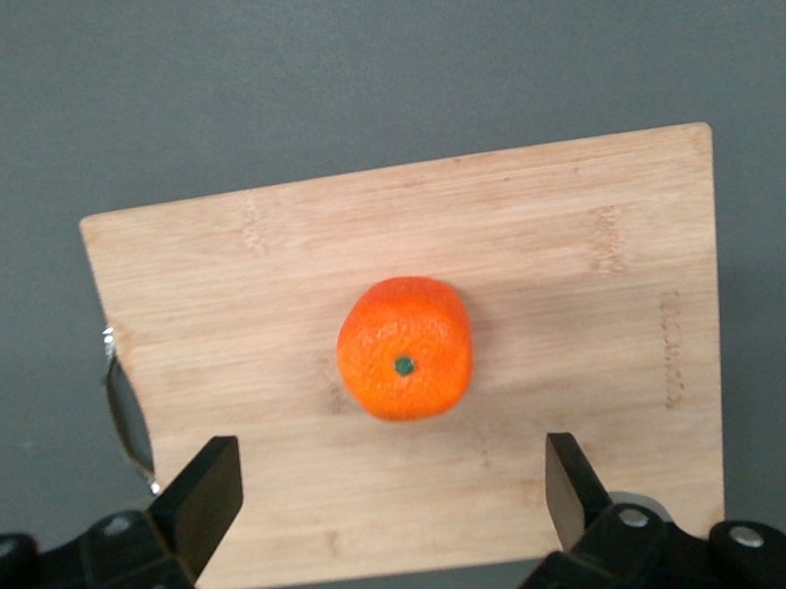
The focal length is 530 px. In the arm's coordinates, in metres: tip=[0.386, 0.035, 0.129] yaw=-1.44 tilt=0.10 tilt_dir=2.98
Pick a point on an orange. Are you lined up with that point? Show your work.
Orange: at (404, 339)
Where the gripper would land: (409, 383)
Offset right in the picture ~ -0.001 m
Offset up in the picture ~ 0.019 m
Picture right, in the arm's axes = (cos(yaw), sin(yaw)) = (cos(-1.44), sin(-1.44)) = (0.130, -0.991)
Picture up, in the arm's axes = (-sin(yaw), cos(yaw)) = (0.991, 0.130)
Move = offset right * picture right + offset up * picture up = -0.001 * (0.130, -0.991) + 0.019 * (0.991, 0.130) = (0.019, 0.003) m
Goal = tip + move = (0.386, 0.035) + (0.019, 0.003) = (0.405, 0.038) m
Length of the move = sqrt(0.019**2 + 0.003**2) = 0.019 m
Lined up (within 0.02 m)? 0.019 < 0.02, so yes
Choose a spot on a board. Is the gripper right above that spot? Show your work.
Board: at (573, 245)
Where the gripper would land: (409, 383)
Offset right in the picture ~ 0.084 m
Offset up in the picture ~ 0.053 m
Picture right, in the arm's axes = (cos(yaw), sin(yaw)) = (cos(-1.44), sin(-1.44)) = (0.130, -0.991)
Picture up, in the arm's axes = (-sin(yaw), cos(yaw)) = (0.991, 0.130)
Move = offset right * picture right + offset up * picture up = 0.084 * (0.130, -0.991) + 0.053 * (0.991, 0.130) = (0.063, -0.076) m
Goal = tip + move = (0.386, 0.035) + (0.063, -0.076) = (0.449, -0.041) m
Length of the move = sqrt(0.063**2 + (-0.076)**2) = 0.099 m
Lined up (within 0.02 m)? 0.099 >= 0.02, so no
